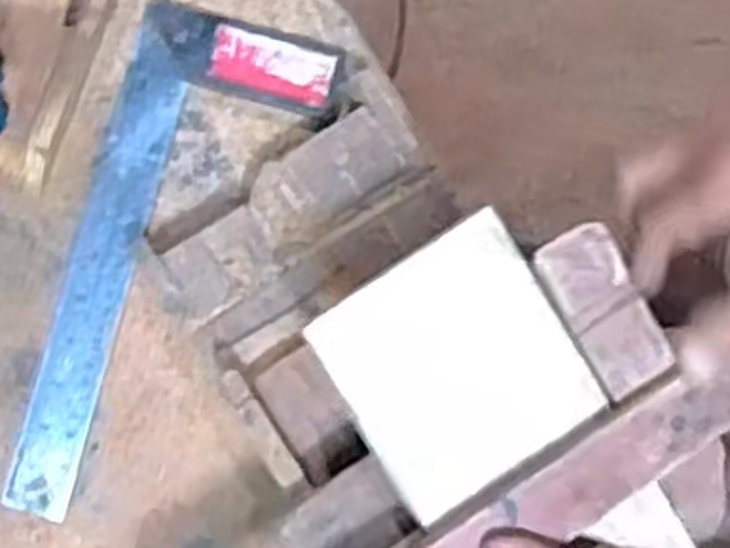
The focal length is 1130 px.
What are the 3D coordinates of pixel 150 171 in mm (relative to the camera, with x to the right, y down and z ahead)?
(-126, -60, 654)

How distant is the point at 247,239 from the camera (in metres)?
0.622

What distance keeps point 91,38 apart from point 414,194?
20.5 cm

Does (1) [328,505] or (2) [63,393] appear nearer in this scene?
(1) [328,505]

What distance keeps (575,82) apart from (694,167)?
0.855 meters

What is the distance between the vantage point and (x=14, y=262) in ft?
2.115

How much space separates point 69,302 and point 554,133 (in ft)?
2.556

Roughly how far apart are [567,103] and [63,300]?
817 millimetres

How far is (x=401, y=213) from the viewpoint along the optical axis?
0.634 meters

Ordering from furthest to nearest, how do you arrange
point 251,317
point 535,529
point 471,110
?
point 471,110 > point 251,317 > point 535,529

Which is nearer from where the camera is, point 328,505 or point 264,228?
point 328,505

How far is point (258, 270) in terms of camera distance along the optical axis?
0.620 metres

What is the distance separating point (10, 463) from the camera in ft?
2.100

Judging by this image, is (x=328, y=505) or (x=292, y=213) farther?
(x=292, y=213)

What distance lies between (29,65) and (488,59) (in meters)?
0.791

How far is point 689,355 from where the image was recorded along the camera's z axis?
20.14 inches

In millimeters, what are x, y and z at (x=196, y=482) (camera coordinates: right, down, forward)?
(-97, 120, 646)

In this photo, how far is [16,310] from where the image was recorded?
0.645 metres

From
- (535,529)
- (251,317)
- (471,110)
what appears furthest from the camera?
(471,110)

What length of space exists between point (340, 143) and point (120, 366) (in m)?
0.182

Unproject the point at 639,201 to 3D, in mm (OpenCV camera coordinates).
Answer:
(125, -33, 523)

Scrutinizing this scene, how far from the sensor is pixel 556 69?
1.333 meters

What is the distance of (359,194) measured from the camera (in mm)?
631
